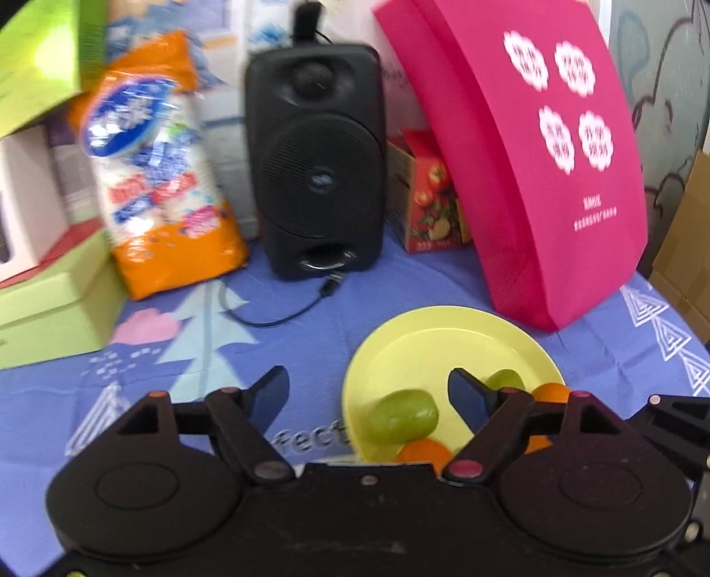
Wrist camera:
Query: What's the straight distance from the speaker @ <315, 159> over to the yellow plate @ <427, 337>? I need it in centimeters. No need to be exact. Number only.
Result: 18
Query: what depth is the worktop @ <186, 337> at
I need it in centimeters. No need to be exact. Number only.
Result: 28
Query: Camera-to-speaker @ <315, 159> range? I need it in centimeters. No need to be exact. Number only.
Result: 26
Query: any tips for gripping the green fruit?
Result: Grip gently so it doesn't bruise
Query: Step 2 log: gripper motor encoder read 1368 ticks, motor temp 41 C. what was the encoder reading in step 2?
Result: 1368 ticks
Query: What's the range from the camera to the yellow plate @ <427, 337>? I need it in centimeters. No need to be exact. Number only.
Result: 28
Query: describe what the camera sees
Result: A black gripper is over a table with a blue patterned cloth, facing a yellow plate of green and orange fruit, with a black speaker, a pink bag, an orange and white packet and some boxes behind.
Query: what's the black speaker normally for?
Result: Playing sound or music
